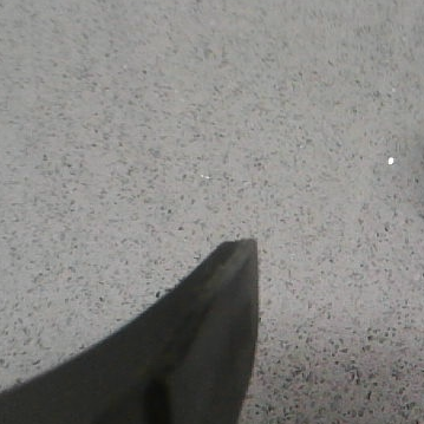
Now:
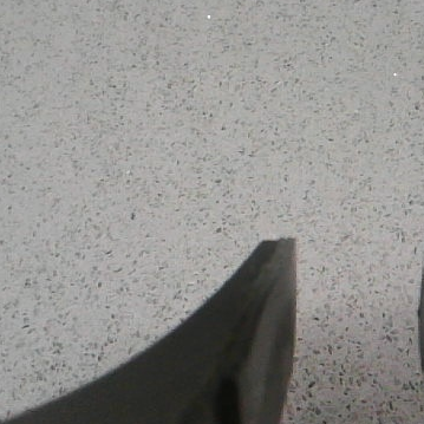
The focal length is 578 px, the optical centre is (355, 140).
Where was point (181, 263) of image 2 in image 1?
hidden
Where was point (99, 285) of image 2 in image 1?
hidden
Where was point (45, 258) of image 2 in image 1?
out of view
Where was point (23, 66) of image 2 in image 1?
out of view
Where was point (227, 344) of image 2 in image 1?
on the gripper
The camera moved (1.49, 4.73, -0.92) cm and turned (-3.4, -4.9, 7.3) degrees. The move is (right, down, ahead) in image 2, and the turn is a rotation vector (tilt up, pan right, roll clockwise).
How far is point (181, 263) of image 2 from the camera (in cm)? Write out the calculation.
In image 1: hidden, so can't triangulate
Depth by eye ≈ 29.9 cm
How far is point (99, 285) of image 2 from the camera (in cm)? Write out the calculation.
In image 1: hidden, so can't triangulate
Depth by eye ≈ 29.5 cm
